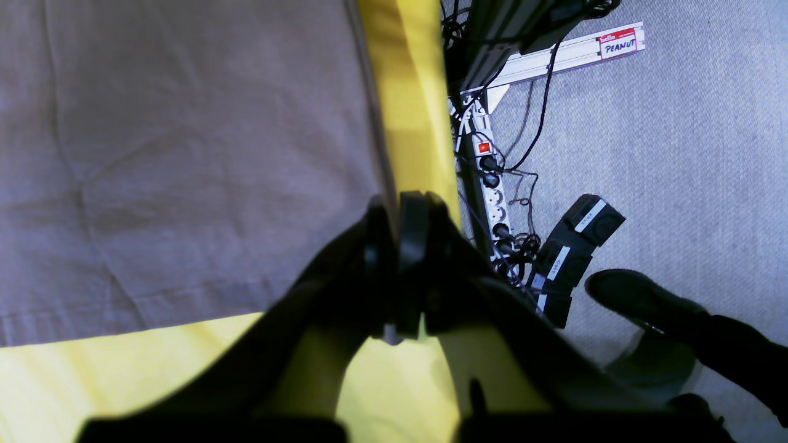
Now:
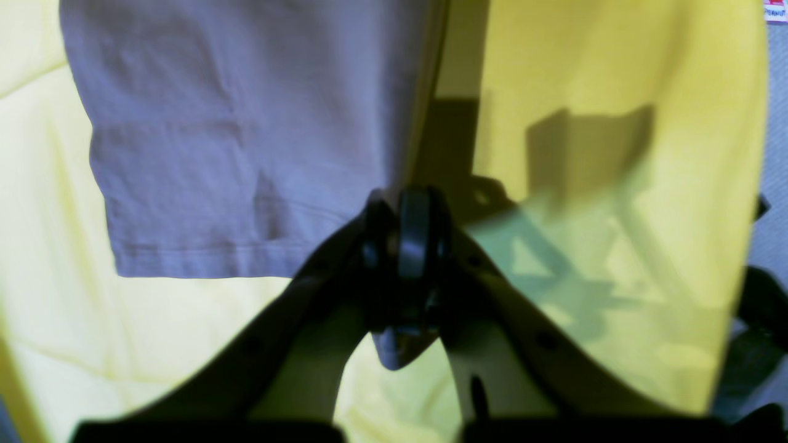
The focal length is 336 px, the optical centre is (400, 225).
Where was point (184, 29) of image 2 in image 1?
out of view
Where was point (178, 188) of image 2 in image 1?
out of view
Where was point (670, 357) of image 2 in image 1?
[432, 382]
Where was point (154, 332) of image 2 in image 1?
out of view
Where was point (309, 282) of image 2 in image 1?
on the gripper
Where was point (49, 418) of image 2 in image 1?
out of view
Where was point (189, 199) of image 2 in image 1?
out of view
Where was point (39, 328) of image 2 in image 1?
out of view
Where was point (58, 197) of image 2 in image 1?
out of view
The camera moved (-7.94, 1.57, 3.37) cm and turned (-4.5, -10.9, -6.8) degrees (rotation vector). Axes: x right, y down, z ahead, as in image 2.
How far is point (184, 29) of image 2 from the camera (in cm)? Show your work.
Same point in image 1: out of view, so can't triangulate
Estimated depth ~ 16.4 cm
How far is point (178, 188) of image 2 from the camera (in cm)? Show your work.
Same point in image 1: out of view, so can't triangulate
Estimated depth ~ 18.3 cm
